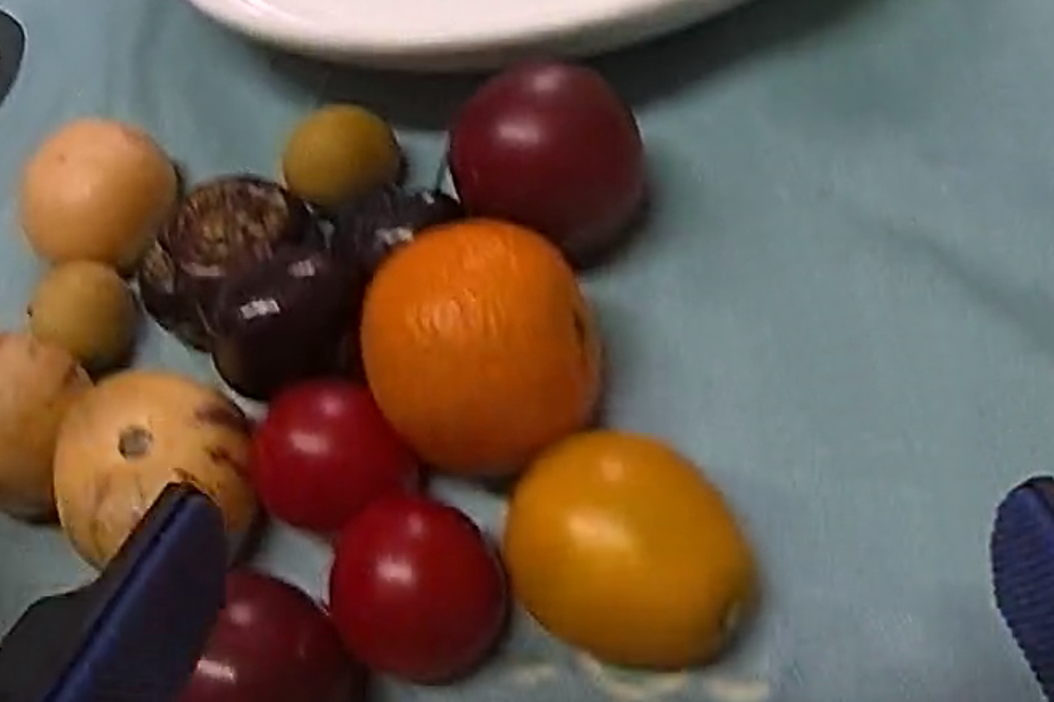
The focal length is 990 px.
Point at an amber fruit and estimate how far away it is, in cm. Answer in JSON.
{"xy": [627, 548], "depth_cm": 14.6}
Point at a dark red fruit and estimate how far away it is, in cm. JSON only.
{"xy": [263, 681], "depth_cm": 14.0}
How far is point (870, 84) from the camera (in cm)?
22.8
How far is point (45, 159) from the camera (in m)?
0.226
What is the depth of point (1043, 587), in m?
0.093
